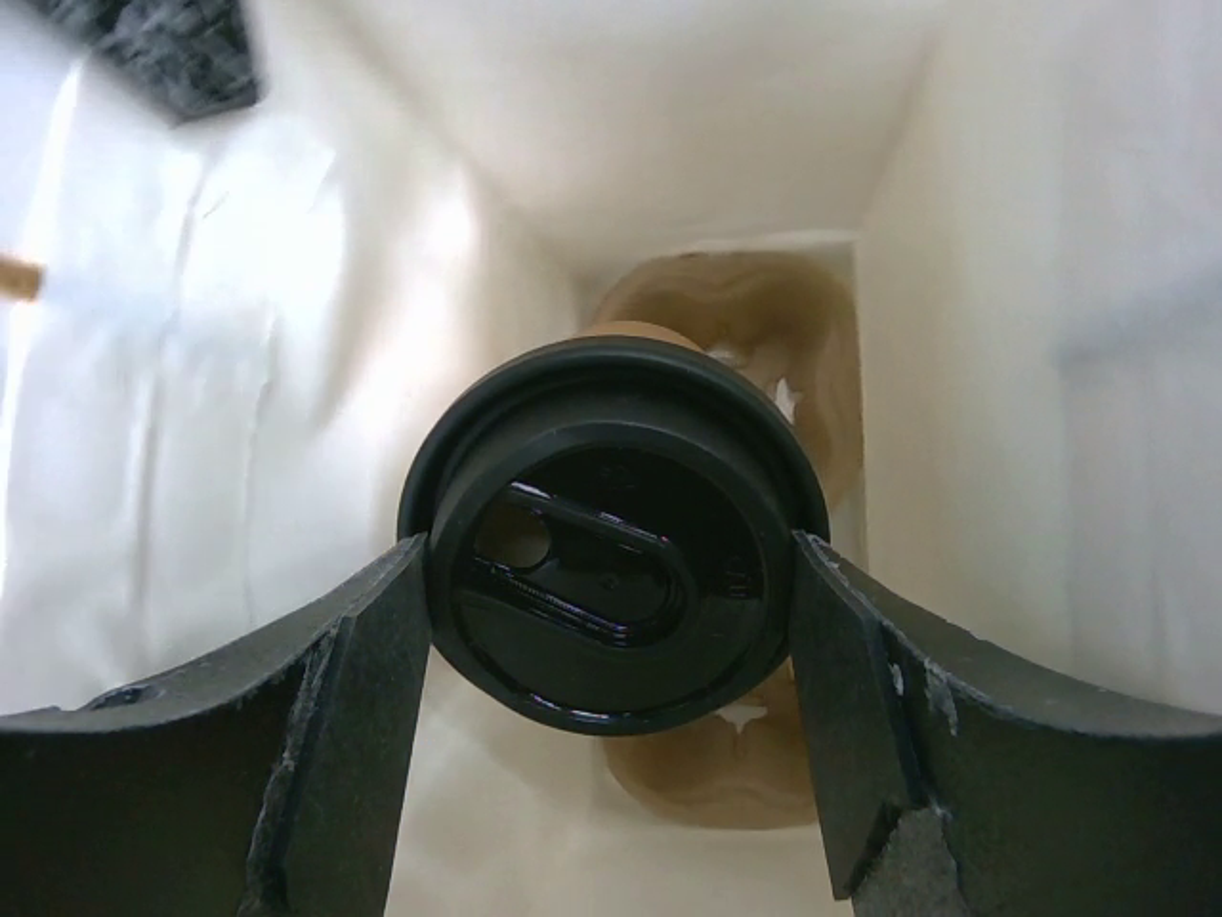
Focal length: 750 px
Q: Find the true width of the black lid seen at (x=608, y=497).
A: 7.6 cm or so.
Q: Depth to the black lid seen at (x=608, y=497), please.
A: Looks like 13.8 cm.
